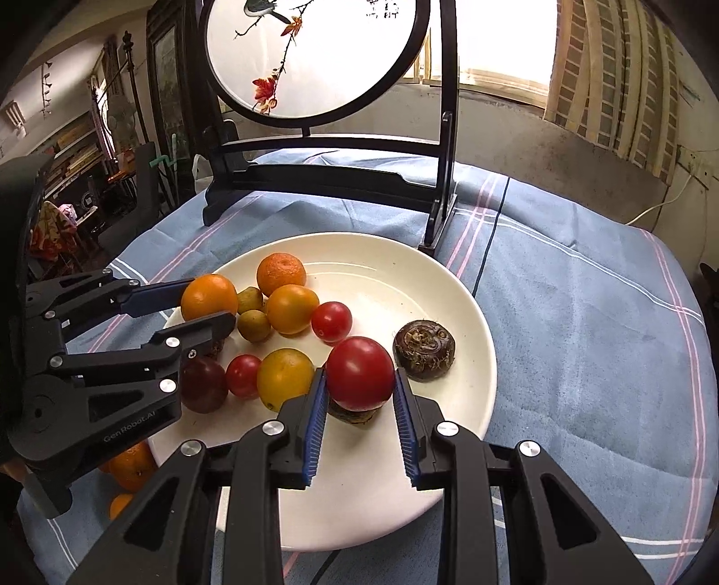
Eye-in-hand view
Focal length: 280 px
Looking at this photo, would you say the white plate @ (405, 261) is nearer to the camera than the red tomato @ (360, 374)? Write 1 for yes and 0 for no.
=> 0
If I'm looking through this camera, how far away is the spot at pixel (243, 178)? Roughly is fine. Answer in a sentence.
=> As far as I can tell, the spot at pixel (243, 178) is 38 centimeters from the camera.
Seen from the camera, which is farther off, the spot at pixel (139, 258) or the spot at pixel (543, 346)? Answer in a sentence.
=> Of the spot at pixel (139, 258) and the spot at pixel (543, 346), the more remote from the camera is the spot at pixel (139, 258).
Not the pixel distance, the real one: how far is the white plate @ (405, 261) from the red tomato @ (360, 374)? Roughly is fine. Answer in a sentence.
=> The Euclidean distance from the white plate @ (405, 261) to the red tomato @ (360, 374) measures 15 centimeters.
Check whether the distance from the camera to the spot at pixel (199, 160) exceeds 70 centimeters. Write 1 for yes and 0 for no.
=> 1
